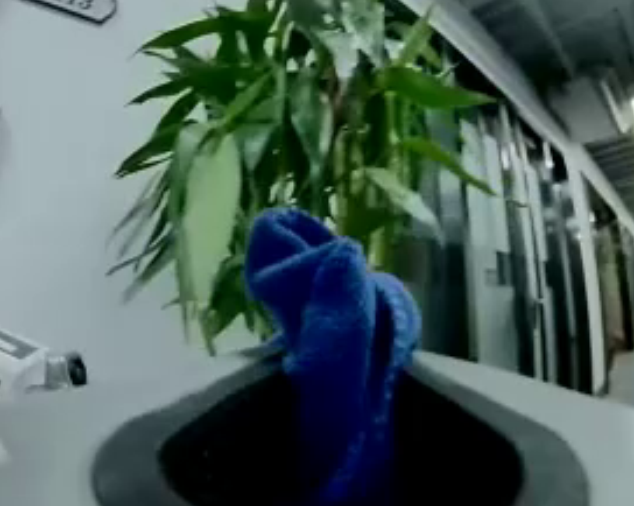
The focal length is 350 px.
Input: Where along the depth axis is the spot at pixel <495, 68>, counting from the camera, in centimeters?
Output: The depth is 220.0cm.
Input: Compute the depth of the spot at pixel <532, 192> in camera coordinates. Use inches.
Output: I'd estimate 93.9in.
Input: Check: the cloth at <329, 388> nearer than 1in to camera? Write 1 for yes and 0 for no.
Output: 0
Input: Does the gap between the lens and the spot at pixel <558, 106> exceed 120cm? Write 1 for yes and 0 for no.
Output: 1
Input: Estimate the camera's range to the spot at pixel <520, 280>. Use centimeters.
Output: About 210.3cm from the camera.
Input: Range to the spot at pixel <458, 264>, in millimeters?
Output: Around 1680mm.
